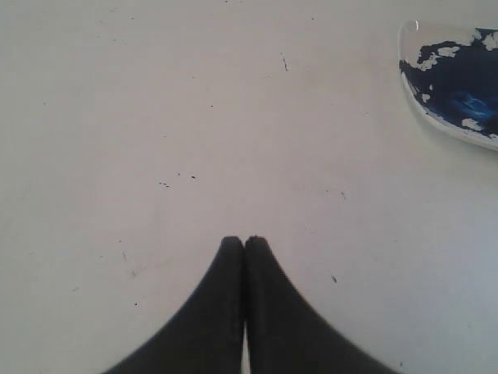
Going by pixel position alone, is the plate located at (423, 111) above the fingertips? Yes.
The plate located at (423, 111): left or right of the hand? Right.
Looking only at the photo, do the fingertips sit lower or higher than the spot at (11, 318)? Higher.
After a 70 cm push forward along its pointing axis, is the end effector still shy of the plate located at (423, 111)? No.
